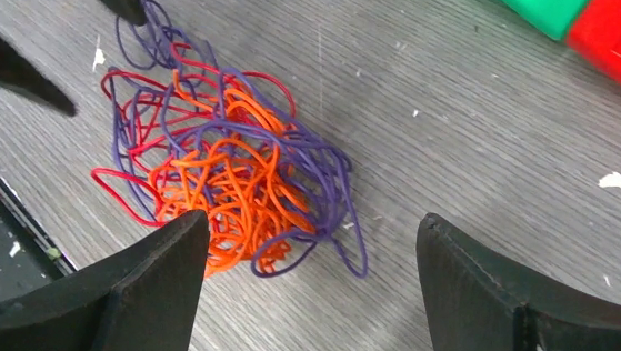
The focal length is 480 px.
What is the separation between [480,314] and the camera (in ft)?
0.305

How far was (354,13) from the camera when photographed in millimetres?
235

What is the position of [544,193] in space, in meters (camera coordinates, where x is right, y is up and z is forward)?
(0.094, -0.007, 0.189)

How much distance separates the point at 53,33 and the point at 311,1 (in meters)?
0.181

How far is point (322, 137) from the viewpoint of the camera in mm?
229

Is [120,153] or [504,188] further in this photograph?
[120,153]

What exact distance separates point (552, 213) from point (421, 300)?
63 mm

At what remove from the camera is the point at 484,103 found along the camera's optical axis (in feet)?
0.670

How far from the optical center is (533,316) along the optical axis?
0.233 feet

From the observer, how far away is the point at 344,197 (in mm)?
213

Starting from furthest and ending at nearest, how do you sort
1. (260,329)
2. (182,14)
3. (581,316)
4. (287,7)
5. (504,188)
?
(182,14)
(287,7)
(260,329)
(504,188)
(581,316)

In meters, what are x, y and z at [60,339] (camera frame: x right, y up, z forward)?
(-0.035, -0.023, 0.067)

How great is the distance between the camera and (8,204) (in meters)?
0.301

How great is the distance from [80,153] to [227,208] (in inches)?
5.57

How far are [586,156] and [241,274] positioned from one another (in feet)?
0.520

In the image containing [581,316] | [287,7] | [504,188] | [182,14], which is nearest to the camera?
[581,316]

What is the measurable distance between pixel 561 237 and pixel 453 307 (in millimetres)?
98

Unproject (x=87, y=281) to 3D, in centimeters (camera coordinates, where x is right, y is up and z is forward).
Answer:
(-4.2, -2.0, 9.1)

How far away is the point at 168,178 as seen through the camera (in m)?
0.228

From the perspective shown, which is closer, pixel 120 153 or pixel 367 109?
pixel 367 109

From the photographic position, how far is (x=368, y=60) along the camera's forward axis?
0.228 meters

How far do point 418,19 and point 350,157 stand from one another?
0.072m

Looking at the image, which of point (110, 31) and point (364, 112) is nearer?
point (364, 112)
